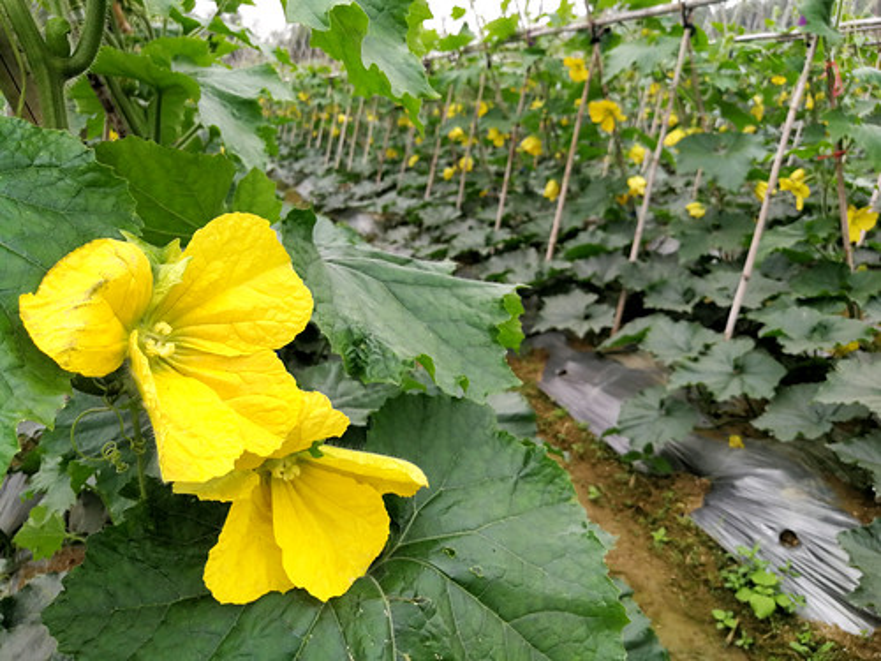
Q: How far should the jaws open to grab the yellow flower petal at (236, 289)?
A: 1.9 inches
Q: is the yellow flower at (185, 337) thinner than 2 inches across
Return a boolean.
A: false
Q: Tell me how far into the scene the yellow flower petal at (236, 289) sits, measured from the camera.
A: 12.3 inches
